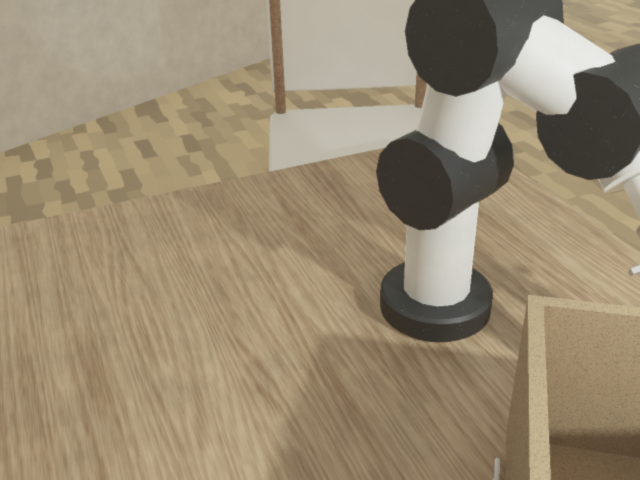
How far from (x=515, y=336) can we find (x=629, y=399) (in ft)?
0.67

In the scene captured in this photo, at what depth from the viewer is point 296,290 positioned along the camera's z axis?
0.94 m

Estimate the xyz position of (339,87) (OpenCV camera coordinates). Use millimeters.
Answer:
(52, -409, 1925)

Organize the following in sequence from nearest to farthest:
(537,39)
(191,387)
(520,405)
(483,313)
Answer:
1. (520,405)
2. (537,39)
3. (191,387)
4. (483,313)

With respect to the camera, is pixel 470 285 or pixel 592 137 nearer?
pixel 592 137

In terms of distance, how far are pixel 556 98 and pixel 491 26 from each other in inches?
4.11

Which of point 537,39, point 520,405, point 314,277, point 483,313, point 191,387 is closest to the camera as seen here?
point 520,405

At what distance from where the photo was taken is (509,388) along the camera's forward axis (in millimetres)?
780

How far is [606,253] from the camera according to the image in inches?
39.30

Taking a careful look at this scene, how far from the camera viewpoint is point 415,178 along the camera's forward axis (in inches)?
29.83

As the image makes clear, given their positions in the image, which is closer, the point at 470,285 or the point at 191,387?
the point at 191,387

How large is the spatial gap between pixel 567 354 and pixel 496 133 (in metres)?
0.26

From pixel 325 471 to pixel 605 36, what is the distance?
12.823 ft

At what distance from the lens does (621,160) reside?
0.66 m

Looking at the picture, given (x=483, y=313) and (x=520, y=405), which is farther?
(x=483, y=313)

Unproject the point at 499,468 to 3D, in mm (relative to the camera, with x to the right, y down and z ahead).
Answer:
(171, 218, 683)

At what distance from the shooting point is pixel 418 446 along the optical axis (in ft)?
2.34

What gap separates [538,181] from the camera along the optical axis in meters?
2.56

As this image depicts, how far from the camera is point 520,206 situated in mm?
1116

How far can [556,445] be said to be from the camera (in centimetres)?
70.7

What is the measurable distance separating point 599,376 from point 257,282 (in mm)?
462

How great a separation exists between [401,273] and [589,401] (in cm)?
30.2

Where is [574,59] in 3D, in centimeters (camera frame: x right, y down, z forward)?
(23.4, -16.6, 66.0)
